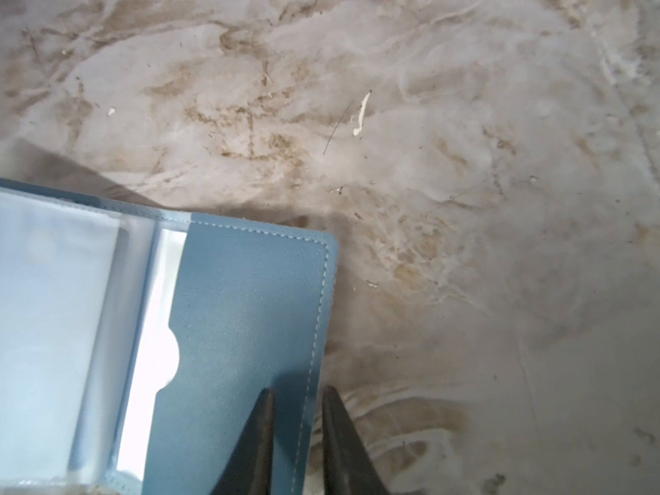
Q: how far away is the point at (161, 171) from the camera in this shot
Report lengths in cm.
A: 11.2
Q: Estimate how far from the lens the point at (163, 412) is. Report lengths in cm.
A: 9.3
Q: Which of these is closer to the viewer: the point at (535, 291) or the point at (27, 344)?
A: point at (27, 344)
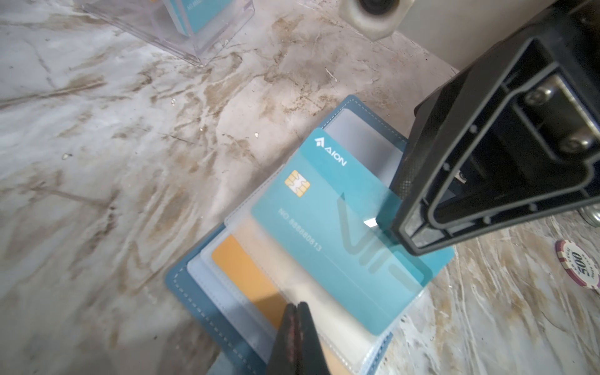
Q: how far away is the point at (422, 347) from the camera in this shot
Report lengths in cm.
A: 12.0
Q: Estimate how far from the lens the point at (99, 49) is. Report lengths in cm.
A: 14.5
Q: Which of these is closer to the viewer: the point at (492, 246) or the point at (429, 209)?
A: point at (429, 209)
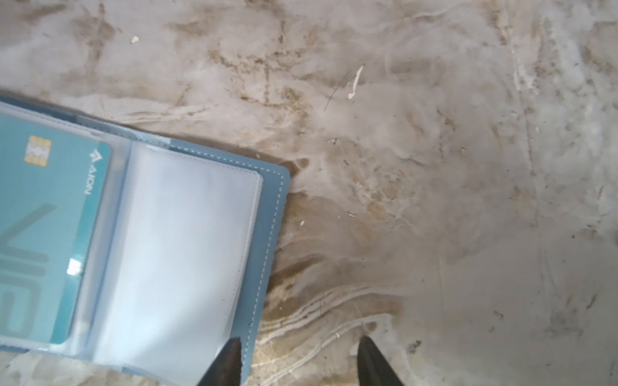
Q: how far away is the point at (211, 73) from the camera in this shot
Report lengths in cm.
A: 12.9
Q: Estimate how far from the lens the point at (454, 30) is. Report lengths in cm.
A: 15.5
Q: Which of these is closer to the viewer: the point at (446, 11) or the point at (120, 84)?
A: point at (120, 84)
